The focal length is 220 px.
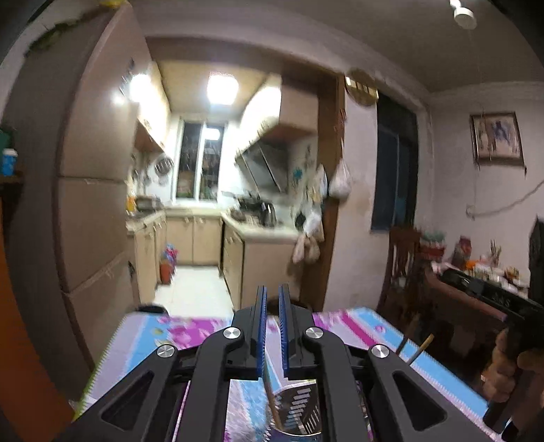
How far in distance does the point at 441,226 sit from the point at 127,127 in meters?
2.685

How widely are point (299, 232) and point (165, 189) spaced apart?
226.4cm

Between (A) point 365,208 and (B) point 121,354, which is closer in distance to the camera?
(B) point 121,354

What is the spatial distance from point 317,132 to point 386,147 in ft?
2.156

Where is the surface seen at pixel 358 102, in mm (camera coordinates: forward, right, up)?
(1422, 675, 950)

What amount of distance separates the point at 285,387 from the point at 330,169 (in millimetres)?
1463

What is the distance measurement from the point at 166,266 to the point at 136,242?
0.999 metres

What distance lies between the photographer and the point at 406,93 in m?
1.634

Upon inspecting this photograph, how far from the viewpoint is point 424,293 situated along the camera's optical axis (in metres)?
0.927

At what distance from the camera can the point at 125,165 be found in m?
0.845

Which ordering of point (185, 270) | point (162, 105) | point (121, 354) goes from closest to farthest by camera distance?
point (121, 354)
point (162, 105)
point (185, 270)

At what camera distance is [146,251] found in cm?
161.4

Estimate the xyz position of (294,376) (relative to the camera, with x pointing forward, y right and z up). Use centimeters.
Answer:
(6.4, 0.8, -5.7)

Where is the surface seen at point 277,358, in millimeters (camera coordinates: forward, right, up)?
(405, 13, -301)

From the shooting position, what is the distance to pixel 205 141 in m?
3.224

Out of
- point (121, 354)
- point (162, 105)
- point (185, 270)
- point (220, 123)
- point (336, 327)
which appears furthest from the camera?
point (220, 123)

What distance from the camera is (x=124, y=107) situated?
0.685 meters

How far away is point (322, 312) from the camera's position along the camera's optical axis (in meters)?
1.528

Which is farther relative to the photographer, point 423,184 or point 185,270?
point 185,270

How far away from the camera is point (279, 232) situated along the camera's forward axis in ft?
5.865

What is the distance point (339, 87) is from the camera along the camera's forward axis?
4.421 ft

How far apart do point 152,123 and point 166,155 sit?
109.0 centimetres

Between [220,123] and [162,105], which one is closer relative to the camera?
[162,105]
